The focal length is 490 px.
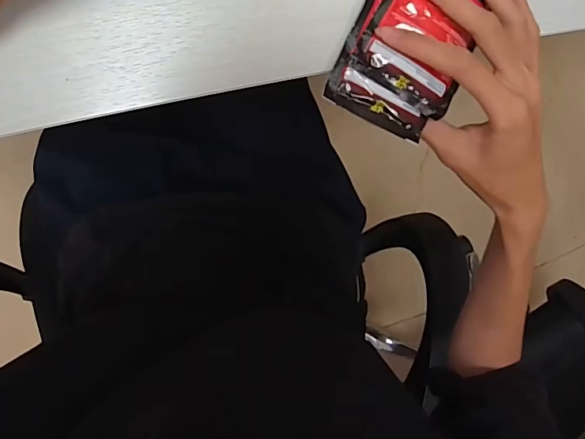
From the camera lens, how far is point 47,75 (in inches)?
9.01

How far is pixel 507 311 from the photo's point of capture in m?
0.36

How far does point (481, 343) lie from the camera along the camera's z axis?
387mm

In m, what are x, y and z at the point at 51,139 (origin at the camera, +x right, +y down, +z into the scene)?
(-0.259, -0.077, 0.474)

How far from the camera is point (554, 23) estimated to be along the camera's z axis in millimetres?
306

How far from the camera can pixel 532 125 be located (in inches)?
10.50

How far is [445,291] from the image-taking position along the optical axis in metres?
0.53

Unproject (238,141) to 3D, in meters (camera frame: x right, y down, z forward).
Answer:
(-0.051, -0.073, 0.453)

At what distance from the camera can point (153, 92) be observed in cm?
24.7

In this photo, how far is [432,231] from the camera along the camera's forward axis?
54.6cm

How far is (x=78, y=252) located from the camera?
47.5 cm
